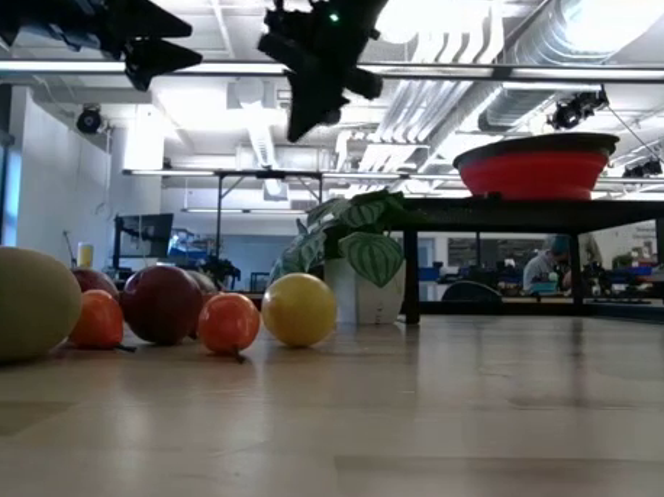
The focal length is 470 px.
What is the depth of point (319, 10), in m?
0.488
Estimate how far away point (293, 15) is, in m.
0.493
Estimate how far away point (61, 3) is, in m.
0.489
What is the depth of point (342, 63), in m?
0.481
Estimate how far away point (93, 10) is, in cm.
44.0
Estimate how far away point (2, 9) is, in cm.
49.6
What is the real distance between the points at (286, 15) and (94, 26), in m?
0.198
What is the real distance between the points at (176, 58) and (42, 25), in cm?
13.9
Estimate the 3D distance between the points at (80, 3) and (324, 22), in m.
0.231
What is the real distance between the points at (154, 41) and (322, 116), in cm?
21.5
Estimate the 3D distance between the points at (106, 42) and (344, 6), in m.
0.256
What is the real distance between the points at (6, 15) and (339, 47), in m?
0.356
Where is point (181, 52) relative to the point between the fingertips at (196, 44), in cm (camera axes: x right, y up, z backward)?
-2.2, 0.1, -2.7
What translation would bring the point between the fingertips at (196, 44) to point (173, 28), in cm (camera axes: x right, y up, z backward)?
-1.6, 0.2, 3.3
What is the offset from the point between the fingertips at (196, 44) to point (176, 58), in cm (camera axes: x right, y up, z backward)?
-2.9, -0.5, -2.6
